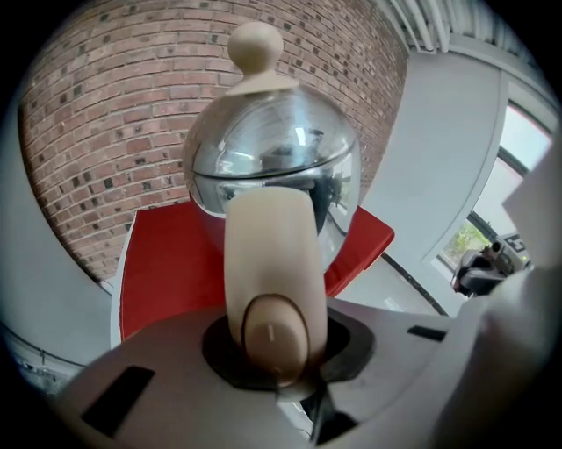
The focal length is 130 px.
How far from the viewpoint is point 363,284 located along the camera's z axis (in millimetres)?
1149

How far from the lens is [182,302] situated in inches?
9.34

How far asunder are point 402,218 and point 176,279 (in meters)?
1.943

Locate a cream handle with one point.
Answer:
[268, 262]

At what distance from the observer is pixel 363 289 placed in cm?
110.1

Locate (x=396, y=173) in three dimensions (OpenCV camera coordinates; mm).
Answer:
(1308, -596, 1190)

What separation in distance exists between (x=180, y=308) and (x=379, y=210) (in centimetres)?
194.6

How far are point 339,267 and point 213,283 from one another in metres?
0.373

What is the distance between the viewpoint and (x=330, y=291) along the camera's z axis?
33.8 centimetres

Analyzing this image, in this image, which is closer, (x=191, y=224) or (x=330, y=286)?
(x=330, y=286)

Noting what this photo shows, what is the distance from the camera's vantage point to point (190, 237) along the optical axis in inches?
15.49

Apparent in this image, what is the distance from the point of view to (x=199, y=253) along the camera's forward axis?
0.353 metres

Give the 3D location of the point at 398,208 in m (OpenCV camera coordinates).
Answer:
(1.358, -0.195, 1.263)

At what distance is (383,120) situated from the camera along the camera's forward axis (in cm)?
89.8

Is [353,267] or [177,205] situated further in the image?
[177,205]

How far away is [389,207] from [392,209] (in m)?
0.049

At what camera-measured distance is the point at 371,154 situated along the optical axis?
1117mm

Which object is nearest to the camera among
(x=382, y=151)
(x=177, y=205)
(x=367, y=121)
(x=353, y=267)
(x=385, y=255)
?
(x=353, y=267)
